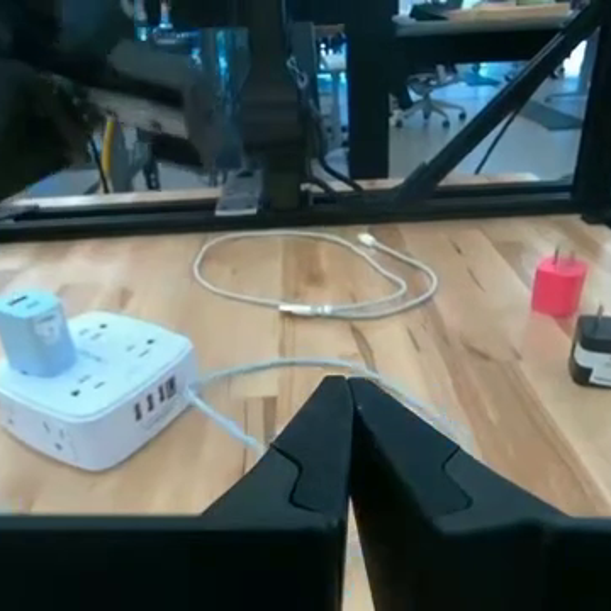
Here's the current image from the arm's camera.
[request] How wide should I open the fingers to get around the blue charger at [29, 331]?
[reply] approximately 0.037 m
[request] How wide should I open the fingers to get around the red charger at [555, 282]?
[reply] approximately 0.039 m
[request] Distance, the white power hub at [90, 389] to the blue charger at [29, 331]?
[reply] approximately 0.047 m
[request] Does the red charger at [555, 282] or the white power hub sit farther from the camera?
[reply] the red charger
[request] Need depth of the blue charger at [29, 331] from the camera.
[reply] approximately 0.307 m
